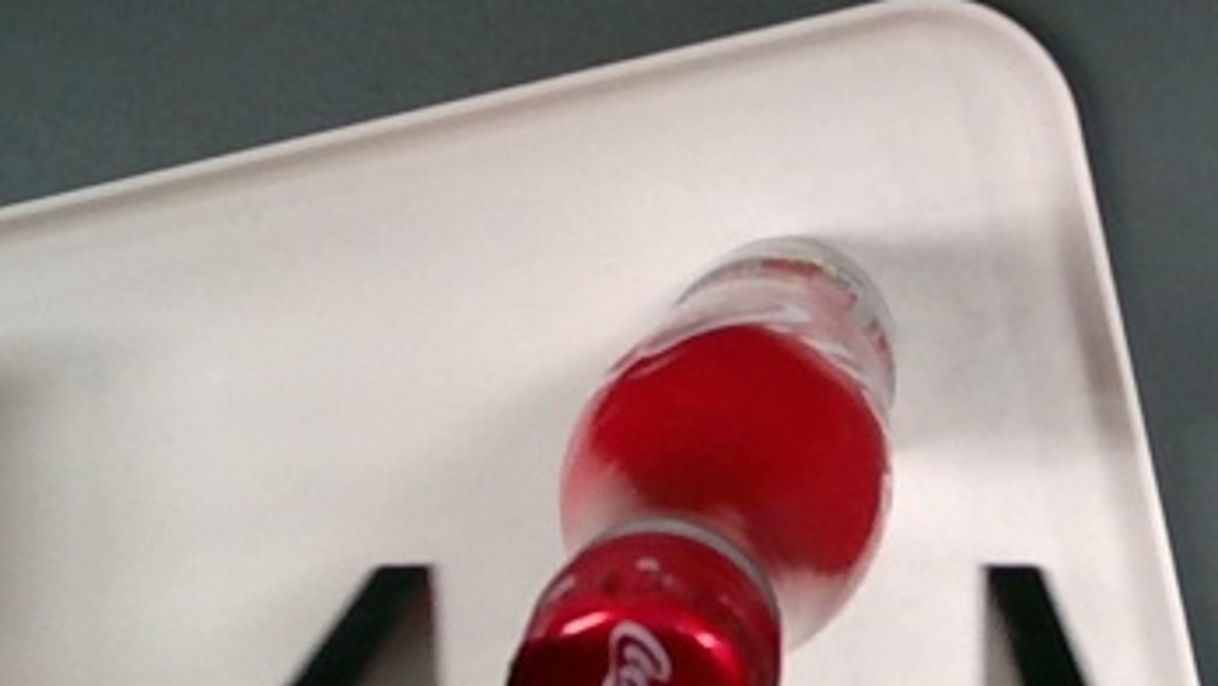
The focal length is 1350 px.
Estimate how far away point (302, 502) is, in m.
0.321
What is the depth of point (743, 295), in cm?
24.2
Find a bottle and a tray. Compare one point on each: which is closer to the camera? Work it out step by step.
Bottle: at (726, 488), depth ≈ 17.9 cm
Tray: at (194, 393), depth ≈ 32.2 cm
Comparison: 17.9 < 32.2
Closer to the camera: bottle
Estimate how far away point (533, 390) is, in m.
0.317
